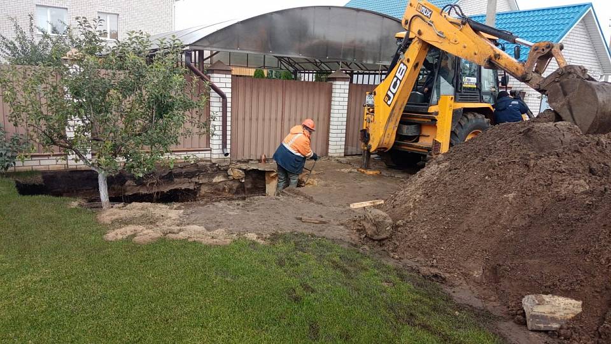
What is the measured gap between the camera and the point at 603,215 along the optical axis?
4.49 metres

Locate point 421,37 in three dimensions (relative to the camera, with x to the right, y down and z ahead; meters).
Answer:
(2.25, -2.59, 8.61)

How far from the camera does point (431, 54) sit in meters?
9.56

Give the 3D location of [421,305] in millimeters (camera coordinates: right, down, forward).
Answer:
(1117, 1289, 4305)

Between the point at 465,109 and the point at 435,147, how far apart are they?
1299mm

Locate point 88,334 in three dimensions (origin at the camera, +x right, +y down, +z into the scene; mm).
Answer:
(-1741, 1306, 3576)

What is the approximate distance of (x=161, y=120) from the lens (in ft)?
21.5

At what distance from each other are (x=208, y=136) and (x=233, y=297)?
22.3 feet

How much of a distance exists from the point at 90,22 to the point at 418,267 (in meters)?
19.2

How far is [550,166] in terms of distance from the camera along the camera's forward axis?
5.57 meters

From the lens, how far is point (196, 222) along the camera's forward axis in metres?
6.45

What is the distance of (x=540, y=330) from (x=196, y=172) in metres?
7.56

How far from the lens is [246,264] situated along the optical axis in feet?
16.2

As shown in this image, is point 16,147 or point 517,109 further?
point 517,109

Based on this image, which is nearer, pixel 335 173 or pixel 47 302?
pixel 47 302

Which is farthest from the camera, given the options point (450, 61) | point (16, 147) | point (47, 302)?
point (450, 61)

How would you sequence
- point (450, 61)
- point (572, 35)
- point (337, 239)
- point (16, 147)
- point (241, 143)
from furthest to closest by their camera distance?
point (572, 35) → point (241, 143) → point (450, 61) → point (16, 147) → point (337, 239)

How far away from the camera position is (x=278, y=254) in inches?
209

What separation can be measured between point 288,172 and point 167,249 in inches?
173

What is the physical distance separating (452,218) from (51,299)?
4594 millimetres

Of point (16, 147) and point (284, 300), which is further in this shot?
point (16, 147)

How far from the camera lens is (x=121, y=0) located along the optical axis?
19.9 meters

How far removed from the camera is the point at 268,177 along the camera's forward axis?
1058 cm
